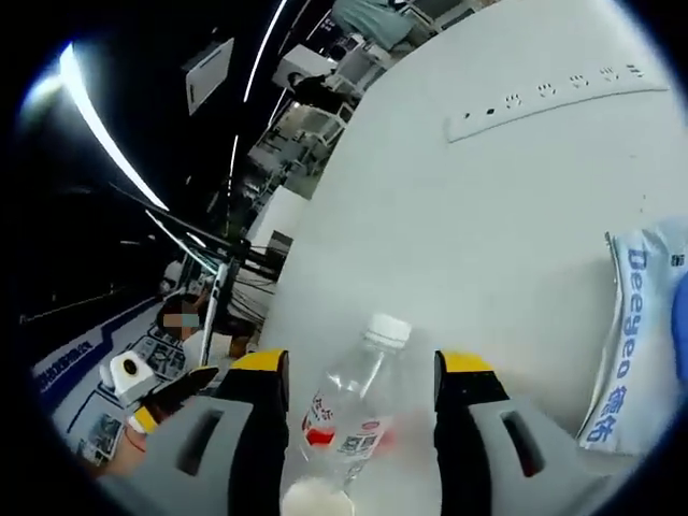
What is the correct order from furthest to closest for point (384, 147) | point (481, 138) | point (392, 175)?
point (384, 147)
point (392, 175)
point (481, 138)

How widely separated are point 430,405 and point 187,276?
509.2 cm

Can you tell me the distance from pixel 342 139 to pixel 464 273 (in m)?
0.623

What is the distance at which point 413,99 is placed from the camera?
0.348 metres

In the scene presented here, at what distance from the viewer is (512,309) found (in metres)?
0.109

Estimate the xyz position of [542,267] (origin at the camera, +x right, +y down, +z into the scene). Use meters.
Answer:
(0.109, 0.010, 0.101)

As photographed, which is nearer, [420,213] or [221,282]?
[420,213]

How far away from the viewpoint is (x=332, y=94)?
8.734ft

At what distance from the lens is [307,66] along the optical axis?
142.53 inches

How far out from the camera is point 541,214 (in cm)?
11.1

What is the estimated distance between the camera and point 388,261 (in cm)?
22.7

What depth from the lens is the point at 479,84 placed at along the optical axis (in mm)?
204

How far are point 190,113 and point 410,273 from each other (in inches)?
146.91

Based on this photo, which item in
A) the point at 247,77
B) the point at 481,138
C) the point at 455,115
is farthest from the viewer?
the point at 247,77

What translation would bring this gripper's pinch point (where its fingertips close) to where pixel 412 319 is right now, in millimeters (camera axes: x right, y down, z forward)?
(32, 1, 44)

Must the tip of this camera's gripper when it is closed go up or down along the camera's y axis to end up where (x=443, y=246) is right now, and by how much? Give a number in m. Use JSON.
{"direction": "up", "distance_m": 0.058}

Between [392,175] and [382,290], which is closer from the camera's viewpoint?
[382,290]

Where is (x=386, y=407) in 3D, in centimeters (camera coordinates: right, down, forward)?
(1.9, 10.6, 12.4)

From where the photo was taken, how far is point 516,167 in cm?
13.7

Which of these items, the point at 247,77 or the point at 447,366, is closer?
the point at 447,366

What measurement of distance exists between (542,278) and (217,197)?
17.766ft

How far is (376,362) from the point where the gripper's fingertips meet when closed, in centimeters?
1.8

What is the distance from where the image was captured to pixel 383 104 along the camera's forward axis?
1.573 feet

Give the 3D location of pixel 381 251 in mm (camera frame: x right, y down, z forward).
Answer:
(26, 1, 246)

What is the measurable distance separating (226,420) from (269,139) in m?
5.373

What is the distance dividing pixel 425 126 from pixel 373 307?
0.818ft

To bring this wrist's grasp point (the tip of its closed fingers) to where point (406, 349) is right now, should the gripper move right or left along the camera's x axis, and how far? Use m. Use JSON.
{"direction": "right", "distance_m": 0.027}
